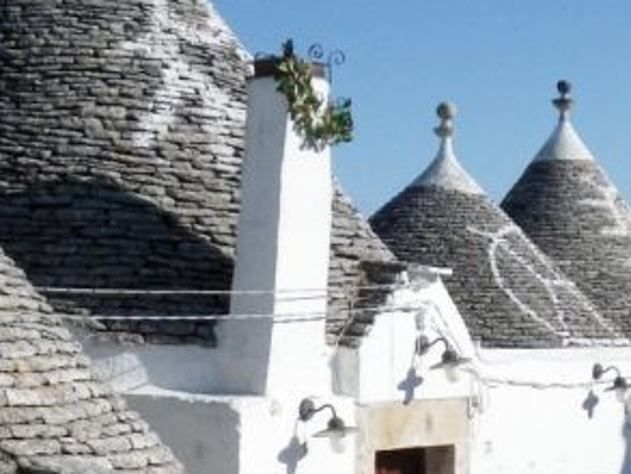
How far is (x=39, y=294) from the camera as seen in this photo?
9532 millimetres

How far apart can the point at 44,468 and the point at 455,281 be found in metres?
8.37

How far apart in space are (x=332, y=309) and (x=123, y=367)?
1532 mm

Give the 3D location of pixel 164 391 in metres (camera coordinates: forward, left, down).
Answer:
(9.75, 0.94, 0.96)

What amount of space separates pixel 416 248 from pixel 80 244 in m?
5.82

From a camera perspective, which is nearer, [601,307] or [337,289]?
[337,289]

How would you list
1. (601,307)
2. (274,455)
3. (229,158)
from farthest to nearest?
(601,307) → (229,158) → (274,455)

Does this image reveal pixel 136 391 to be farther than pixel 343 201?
No

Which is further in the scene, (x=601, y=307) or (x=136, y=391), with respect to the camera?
(x=601, y=307)

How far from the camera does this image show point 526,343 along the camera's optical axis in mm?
14378

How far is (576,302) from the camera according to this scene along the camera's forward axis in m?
15.5

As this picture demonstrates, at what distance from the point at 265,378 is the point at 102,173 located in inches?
81.1

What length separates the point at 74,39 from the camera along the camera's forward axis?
453 inches

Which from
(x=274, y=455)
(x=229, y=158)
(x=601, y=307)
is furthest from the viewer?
(x=601, y=307)

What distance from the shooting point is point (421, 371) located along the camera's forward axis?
11.1 metres

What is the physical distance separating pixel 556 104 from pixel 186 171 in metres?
10.8

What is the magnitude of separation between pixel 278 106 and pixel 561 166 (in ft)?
36.7

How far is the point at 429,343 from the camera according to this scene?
11.1 m

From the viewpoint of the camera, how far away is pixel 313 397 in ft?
32.1

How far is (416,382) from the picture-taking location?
36.3ft

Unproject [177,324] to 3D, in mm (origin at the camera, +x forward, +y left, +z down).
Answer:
(9934, 873, 552)

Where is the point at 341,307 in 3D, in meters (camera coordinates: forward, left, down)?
(10.66, -0.17, 0.47)

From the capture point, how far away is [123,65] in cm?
1136
